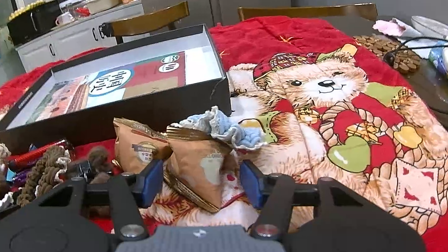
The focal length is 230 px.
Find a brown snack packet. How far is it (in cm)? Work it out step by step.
Pixel: (197, 159)
Opposite edges: (190, 189), (200, 131)
Span in the image = sqrt((200 - 190)^2 + (189 - 131)^2) = 59 px
Actual span ≈ 3.5 cm
Distance = focal length * actual span / span in the image = 230 * 3.5 / 59 = 13.6 cm
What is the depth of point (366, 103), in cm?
18.8
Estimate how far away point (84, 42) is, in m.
1.69
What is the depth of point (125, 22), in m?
1.06
